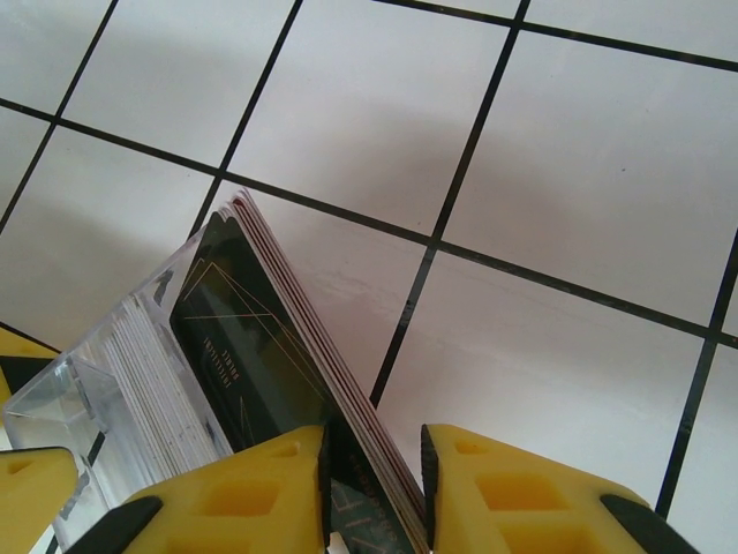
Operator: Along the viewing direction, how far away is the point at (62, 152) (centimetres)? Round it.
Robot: The camera is 22 cm from the point at (62, 152).
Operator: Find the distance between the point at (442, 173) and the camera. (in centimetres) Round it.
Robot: Close to 18 cm.
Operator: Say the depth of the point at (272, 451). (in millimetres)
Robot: The depth is 78 mm.
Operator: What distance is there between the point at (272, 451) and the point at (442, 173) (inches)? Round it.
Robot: ~5 in
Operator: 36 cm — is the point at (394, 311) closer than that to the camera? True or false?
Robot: True.
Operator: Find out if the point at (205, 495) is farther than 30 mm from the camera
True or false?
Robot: True.
